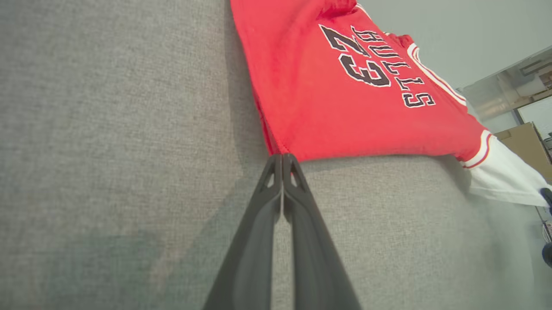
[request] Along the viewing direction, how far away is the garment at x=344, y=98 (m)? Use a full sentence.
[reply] The distance from the camera to the garment at x=344, y=98 is 0.193m.
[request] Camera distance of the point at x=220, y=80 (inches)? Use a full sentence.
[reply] From where the picture was taken, the point at x=220, y=80 is about 6.0in away.
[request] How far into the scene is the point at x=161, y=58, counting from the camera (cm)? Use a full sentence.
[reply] Seen from the camera, the point at x=161, y=58 lies at a depth of 13.6cm.
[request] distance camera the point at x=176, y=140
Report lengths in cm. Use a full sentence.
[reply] The point at x=176, y=140 sits 12.4cm from the camera.
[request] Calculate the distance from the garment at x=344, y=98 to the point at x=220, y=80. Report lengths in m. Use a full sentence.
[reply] Measured in 3D, the distance from the garment at x=344, y=98 to the point at x=220, y=80 is 0.111m.
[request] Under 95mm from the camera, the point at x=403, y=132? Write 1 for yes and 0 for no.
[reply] 0
